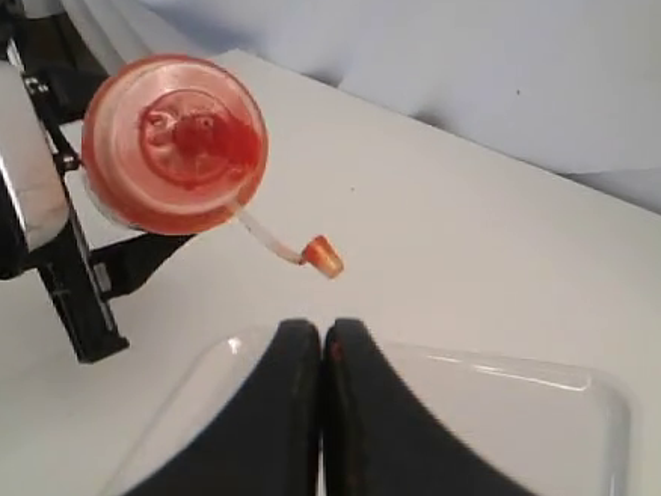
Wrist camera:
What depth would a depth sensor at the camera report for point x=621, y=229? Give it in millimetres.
I'd estimate 543 millimeters.

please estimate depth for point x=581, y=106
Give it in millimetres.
Estimated at 555 millimeters.

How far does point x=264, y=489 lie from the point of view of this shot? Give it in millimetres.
Around 70 millimeters.

